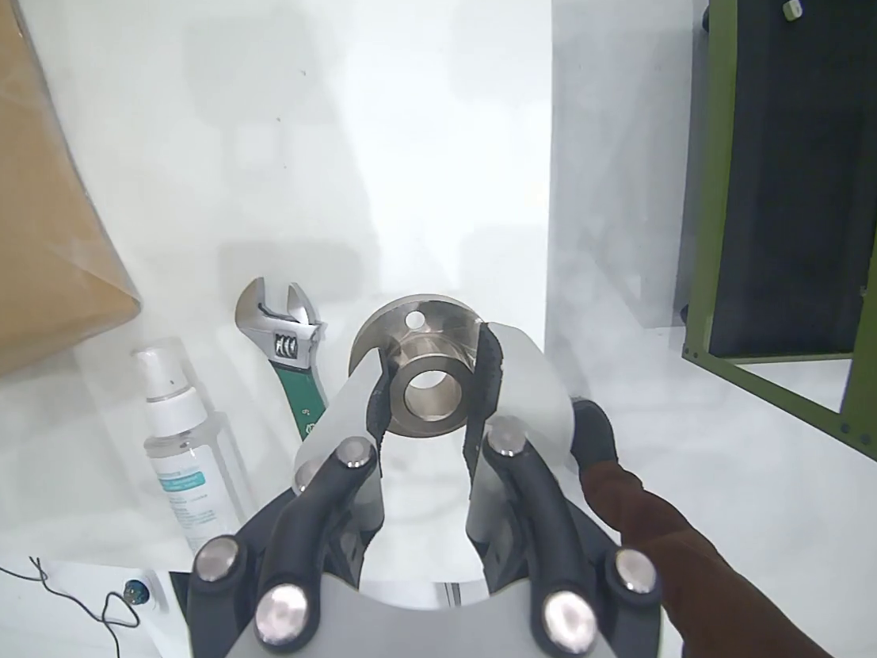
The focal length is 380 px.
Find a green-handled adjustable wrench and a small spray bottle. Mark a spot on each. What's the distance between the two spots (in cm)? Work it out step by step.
Green-handled adjustable wrench: pixel (290, 366), depth ≈ 20.1 cm
Small spray bottle: pixel (174, 443), depth ≈ 19.3 cm
Difference in the image plane ≈ 7.1 cm
Depth difference = 20.1 − 19.3 = 0.8 cm
Distance = √(difference in the image plane² + depth difference²) = √(7.1² + 0.8²) = 7.1 cm
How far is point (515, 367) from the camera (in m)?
0.104
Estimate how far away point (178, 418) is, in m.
0.195
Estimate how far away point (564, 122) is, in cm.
68.6
